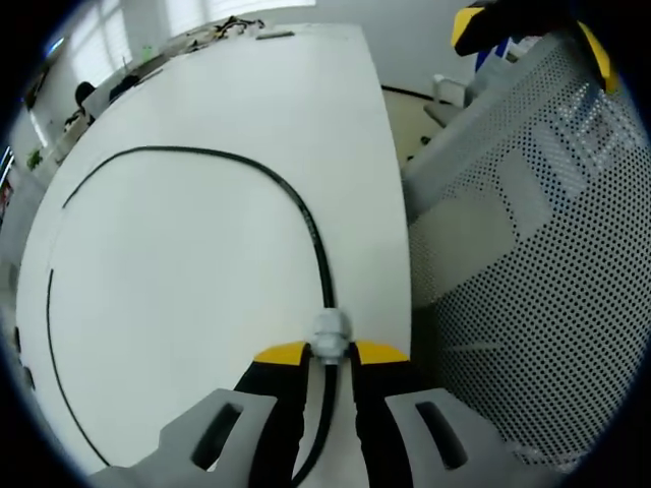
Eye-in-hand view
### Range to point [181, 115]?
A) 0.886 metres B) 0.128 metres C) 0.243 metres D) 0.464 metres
C

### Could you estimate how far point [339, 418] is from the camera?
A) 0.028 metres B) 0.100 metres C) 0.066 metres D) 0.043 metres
B

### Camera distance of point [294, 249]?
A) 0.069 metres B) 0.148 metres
B

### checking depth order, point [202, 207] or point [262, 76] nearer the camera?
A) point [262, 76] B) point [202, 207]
B

